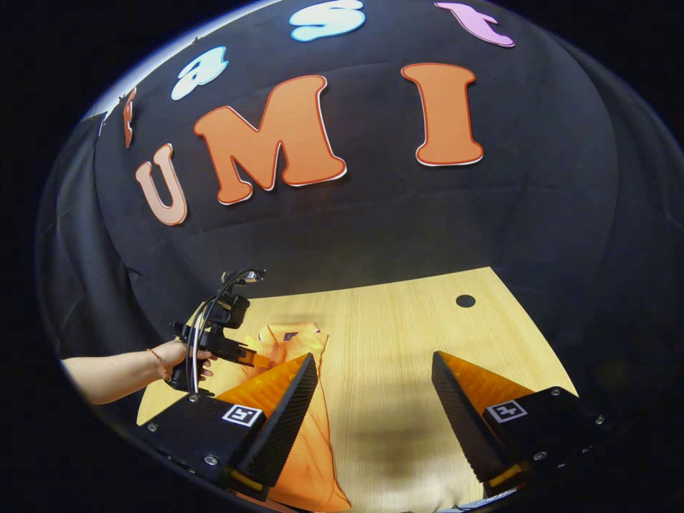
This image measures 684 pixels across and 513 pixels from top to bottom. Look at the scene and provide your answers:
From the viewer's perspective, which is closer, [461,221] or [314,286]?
[461,221]

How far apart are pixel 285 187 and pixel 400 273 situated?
0.420 m

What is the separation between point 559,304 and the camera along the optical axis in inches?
20.74

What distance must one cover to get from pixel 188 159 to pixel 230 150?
15.7cm

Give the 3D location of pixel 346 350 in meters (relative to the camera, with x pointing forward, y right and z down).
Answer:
(0.479, 0.006, 0.239)

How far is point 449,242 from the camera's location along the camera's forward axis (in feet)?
1.842

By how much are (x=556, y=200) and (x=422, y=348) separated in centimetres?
57.7

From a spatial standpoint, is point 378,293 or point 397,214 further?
point 378,293

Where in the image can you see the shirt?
(309, 456)

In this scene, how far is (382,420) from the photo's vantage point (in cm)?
28.8

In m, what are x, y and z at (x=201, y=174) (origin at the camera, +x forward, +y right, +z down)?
(0.504, -0.391, -0.253)

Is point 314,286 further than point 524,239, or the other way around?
point 314,286

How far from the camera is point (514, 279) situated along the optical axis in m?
0.576

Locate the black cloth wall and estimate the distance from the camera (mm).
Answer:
(409, 228), 551 mm

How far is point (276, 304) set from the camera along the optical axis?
73.3 centimetres

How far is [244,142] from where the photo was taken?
44.1 cm

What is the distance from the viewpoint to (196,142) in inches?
17.37

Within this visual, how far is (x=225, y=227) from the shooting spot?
0.614 metres

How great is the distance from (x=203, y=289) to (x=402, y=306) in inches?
30.03
